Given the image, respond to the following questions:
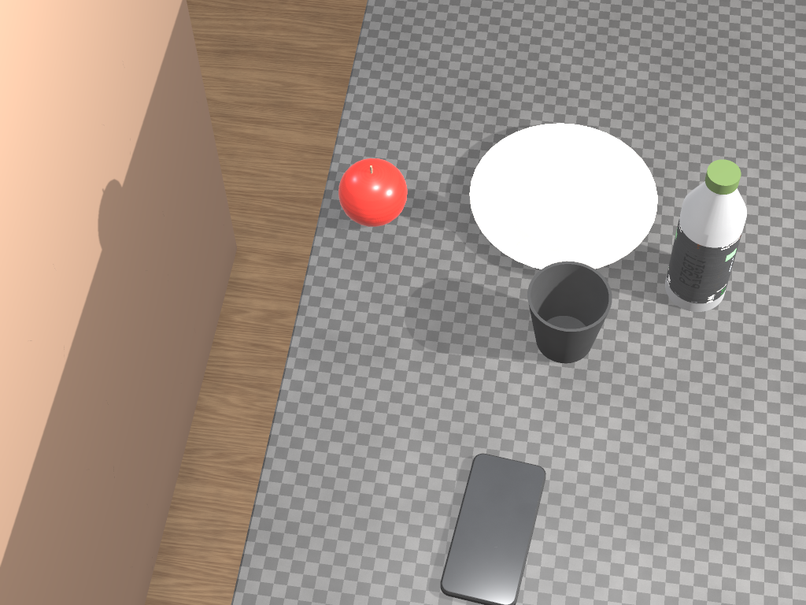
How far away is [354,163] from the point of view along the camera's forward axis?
1492mm

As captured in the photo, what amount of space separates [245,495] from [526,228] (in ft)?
2.743

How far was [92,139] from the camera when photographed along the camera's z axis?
162.4 centimetres

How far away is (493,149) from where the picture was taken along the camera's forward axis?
5.063 feet

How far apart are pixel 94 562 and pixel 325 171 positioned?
909 mm

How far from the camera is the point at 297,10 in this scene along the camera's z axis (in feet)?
8.879

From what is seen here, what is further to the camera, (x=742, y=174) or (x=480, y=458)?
(x=742, y=174)

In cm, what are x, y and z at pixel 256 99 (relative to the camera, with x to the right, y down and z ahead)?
(-25.9, -35.8, 258.9)

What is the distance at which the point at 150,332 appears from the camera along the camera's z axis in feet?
6.393

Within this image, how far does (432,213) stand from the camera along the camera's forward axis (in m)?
1.520

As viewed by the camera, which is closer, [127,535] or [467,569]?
[467,569]

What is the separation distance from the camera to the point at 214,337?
231.8cm

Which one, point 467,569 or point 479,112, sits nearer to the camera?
point 467,569

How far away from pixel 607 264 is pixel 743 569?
1.093 feet

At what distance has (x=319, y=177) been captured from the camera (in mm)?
2489

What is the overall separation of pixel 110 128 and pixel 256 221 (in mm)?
766

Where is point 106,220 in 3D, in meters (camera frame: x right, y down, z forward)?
(-0.345, -0.096, 1.707)
